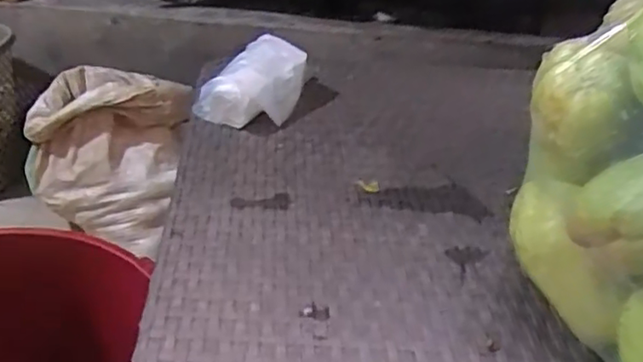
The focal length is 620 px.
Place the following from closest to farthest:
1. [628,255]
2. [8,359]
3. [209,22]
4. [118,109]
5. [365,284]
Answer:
[628,255], [365,284], [8,359], [118,109], [209,22]

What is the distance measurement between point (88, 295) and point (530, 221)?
1.721 feet

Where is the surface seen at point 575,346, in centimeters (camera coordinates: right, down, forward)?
(18.3, 12.0, 47.3)

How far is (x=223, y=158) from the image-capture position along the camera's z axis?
61.0 centimetres

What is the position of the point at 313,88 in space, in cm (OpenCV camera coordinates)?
(-1.0, -11.1, 73.8)

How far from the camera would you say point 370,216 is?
22.35 inches

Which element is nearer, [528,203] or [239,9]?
[528,203]

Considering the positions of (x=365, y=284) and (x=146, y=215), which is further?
(x=146, y=215)

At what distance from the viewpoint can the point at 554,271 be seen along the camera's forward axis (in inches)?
17.37

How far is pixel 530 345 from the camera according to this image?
472mm

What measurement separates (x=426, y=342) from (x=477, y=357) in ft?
0.118

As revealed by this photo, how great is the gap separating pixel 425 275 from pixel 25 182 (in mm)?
1215

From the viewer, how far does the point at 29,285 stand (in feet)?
2.367

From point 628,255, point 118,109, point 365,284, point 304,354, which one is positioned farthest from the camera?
point 118,109

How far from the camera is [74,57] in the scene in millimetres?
1633

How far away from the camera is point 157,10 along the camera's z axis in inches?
61.25

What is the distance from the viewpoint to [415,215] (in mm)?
576

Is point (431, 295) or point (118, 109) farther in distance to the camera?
point (118, 109)

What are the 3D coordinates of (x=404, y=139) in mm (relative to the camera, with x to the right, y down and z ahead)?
(88, -45, 676)

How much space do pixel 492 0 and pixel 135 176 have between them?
95.1 centimetres

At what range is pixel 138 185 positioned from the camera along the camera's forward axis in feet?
4.339

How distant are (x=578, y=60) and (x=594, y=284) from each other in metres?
0.145

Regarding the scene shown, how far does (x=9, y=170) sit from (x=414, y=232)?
1219 millimetres
